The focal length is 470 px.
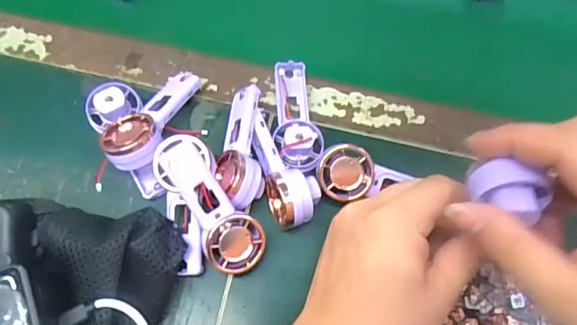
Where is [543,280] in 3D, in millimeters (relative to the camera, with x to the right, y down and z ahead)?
(118, 54, 215)

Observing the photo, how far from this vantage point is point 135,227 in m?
0.290

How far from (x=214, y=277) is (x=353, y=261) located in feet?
0.377

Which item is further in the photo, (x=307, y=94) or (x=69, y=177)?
(x=307, y=94)

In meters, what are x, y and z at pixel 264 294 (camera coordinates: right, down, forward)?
(-0.017, 0.093, 0.326)

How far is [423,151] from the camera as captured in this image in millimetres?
369

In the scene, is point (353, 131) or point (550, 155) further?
point (353, 131)

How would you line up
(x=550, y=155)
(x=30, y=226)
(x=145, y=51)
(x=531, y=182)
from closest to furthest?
(x=550, y=155), (x=531, y=182), (x=30, y=226), (x=145, y=51)

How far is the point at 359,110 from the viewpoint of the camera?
383mm

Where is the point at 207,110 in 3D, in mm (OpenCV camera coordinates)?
(-65, -42, 375)

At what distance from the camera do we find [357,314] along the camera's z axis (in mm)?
250

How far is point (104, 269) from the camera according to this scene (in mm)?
282

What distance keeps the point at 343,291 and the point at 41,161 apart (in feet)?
0.813

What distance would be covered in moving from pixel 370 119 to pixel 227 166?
12.5 cm

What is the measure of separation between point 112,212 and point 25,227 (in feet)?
0.189

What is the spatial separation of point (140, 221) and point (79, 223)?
0.038 m

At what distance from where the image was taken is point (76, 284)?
0.282 meters

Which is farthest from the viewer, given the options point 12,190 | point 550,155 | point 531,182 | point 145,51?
point 145,51

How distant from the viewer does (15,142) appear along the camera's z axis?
14.00 inches

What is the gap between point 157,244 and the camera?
293 mm

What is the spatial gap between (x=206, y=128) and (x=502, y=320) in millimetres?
258

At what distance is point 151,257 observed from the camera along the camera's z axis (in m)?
0.291

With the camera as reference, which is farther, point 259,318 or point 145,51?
point 145,51
